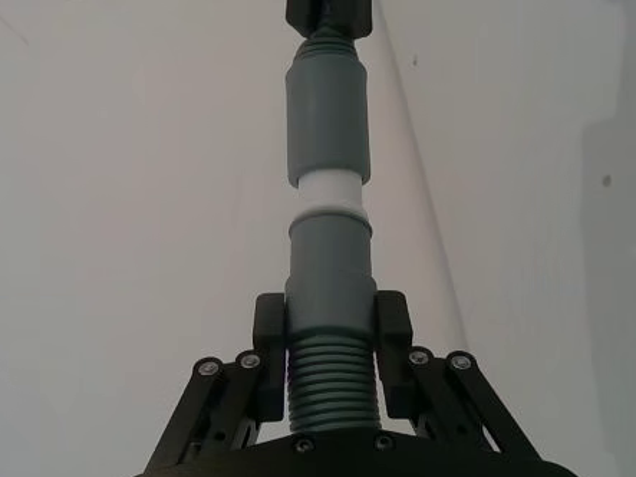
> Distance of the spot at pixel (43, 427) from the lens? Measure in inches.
14.2 in.
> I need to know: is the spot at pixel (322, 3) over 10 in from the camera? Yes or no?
No.
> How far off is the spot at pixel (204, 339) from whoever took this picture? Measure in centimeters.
39.4 cm.
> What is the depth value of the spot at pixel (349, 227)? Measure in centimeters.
16.0 cm.
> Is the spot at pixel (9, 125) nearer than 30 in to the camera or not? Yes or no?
Yes.
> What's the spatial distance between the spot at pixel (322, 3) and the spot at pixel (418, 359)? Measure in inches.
4.4 in.
